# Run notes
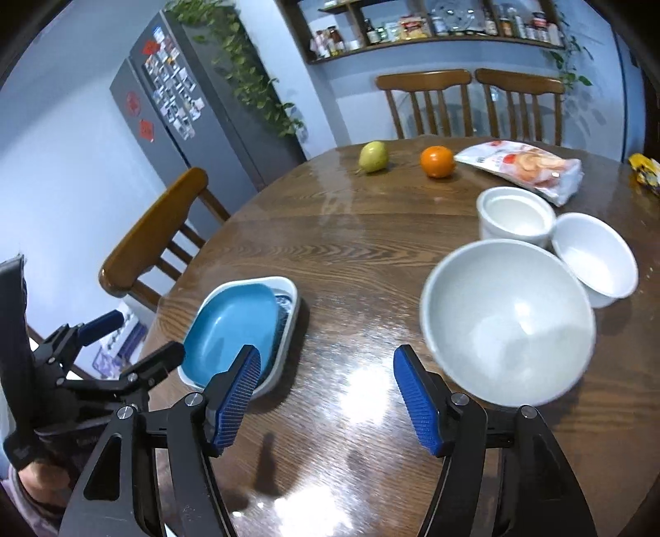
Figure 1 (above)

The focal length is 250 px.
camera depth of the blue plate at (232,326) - 29.1 cm
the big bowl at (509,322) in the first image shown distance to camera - 18.5 cm
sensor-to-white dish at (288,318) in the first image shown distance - 25.2 cm
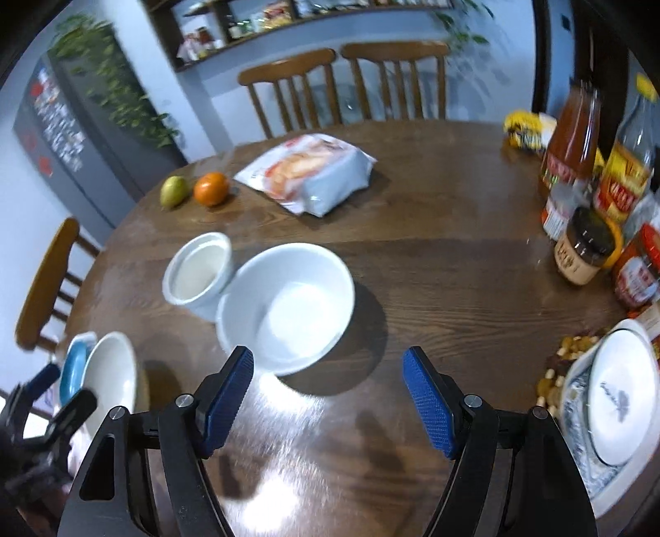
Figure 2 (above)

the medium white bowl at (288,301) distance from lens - 24.4 cm
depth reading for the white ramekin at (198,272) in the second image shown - 26.0 cm
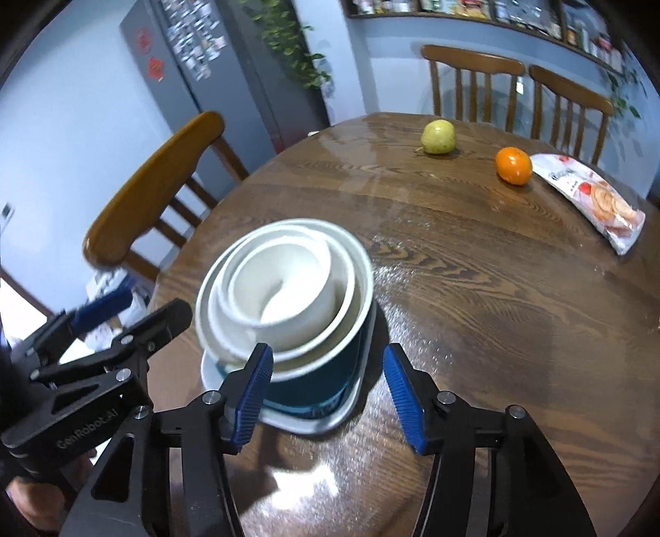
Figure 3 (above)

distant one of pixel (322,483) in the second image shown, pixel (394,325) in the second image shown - Pixel (394,325) in the second image shown
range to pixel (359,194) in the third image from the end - 42.2 cm
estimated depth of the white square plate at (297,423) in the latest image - 17.4 cm
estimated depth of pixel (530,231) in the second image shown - 22.4 cm
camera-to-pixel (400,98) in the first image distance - 102.0 cm
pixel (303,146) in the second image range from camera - 36.8 cm
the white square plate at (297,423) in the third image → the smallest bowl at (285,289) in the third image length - 11.5 cm
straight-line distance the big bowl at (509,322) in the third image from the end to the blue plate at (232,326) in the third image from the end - 29.8 cm
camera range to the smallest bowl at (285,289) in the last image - 22.4 cm
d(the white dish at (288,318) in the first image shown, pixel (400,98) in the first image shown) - 131.5 cm
